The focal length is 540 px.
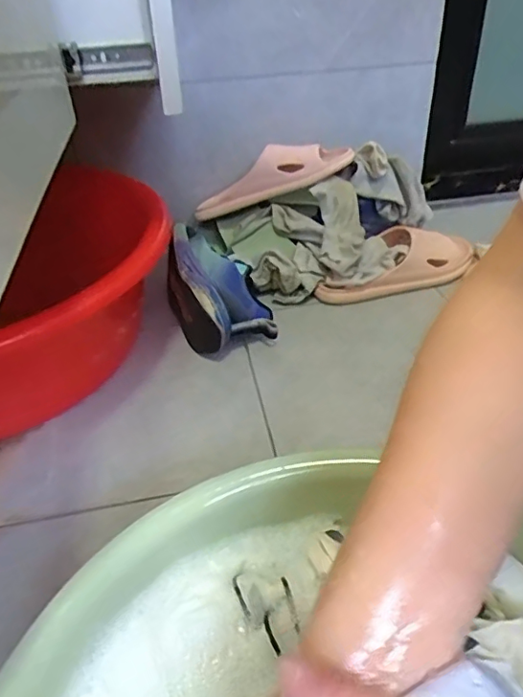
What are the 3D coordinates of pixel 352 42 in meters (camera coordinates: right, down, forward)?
(0.140, -0.468, 0.829)

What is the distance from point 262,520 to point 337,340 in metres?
0.375

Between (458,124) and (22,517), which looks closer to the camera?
(22,517)

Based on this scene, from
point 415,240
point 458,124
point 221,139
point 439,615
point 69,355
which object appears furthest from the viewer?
point 458,124

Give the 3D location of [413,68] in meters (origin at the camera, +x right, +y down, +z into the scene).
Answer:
(0.246, -0.454, 0.880)

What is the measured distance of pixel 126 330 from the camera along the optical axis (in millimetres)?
653

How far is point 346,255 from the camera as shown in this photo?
31.72 inches

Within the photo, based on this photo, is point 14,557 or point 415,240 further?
point 415,240

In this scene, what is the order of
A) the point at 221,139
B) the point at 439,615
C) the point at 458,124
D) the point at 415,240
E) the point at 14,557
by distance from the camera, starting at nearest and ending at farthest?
the point at 439,615, the point at 14,557, the point at 415,240, the point at 221,139, the point at 458,124

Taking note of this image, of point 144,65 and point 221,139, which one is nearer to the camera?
point 144,65

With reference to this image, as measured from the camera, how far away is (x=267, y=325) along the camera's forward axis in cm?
70.2

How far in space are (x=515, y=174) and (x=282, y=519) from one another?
98.2 centimetres

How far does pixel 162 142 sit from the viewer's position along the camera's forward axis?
0.778 m

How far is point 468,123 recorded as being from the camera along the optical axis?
107.7 centimetres

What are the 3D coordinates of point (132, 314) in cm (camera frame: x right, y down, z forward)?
(-16.1, -4.3, 67.9)

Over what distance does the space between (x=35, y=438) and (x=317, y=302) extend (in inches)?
16.30

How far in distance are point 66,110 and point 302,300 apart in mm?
386

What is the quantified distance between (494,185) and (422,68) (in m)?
0.313

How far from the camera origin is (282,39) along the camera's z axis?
34.44 inches

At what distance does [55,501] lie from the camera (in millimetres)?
542

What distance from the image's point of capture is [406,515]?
0.239 m

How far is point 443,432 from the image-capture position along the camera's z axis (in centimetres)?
24.8

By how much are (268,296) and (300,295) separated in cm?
5.1
